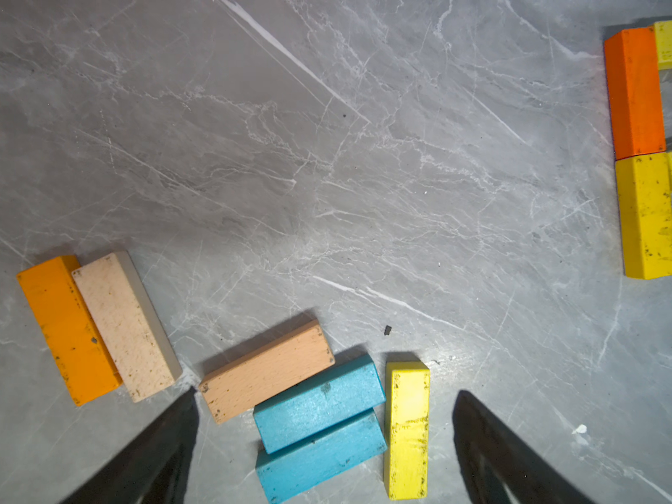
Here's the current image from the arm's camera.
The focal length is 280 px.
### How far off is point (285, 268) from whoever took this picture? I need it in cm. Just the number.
20.4

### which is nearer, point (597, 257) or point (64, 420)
point (64, 420)

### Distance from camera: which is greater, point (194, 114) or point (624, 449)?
point (624, 449)

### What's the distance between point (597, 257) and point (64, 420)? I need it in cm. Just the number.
41.6

